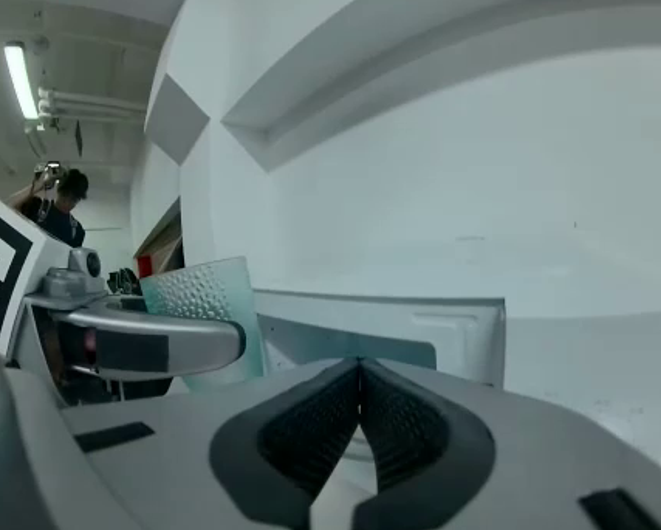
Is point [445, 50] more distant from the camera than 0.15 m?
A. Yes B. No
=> A
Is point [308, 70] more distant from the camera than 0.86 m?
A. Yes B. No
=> B
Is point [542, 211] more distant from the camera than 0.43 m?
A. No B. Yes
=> A
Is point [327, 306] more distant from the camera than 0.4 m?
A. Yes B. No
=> B
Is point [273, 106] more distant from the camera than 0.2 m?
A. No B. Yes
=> B
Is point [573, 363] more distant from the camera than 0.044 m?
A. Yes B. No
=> A
